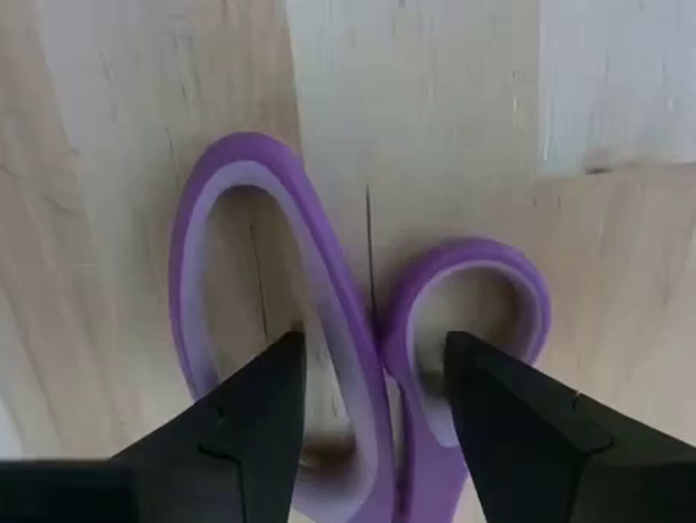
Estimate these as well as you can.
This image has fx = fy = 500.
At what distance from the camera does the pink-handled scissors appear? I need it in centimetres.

10.3 cm

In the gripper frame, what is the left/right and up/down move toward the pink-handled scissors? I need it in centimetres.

0.6 cm left, 2.5 cm down

